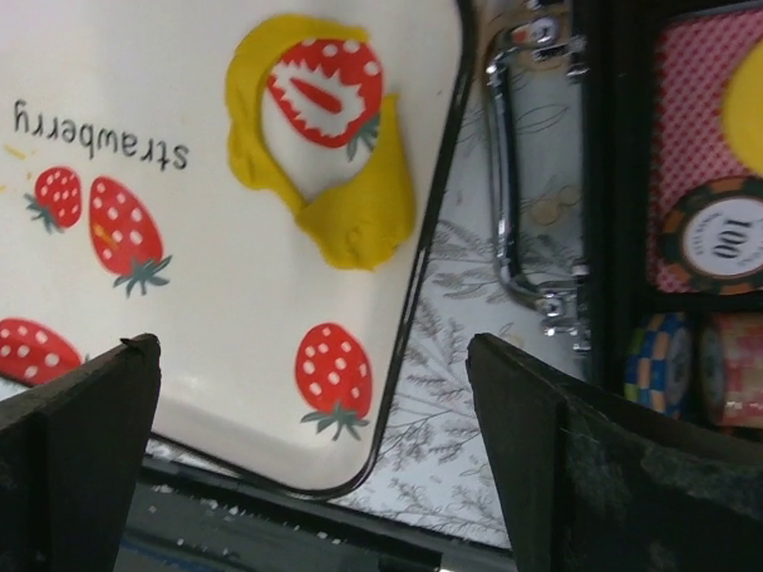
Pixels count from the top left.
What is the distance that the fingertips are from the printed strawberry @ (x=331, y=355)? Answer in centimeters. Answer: About 12.2 cm from the printed strawberry @ (x=331, y=355).
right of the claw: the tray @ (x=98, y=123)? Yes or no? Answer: No
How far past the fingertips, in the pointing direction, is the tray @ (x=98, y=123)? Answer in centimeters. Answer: About 15.3 cm.
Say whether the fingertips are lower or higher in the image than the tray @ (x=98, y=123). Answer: In the image, the fingertips appear lower than the tray @ (x=98, y=123).
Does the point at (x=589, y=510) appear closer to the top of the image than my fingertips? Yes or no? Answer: No.
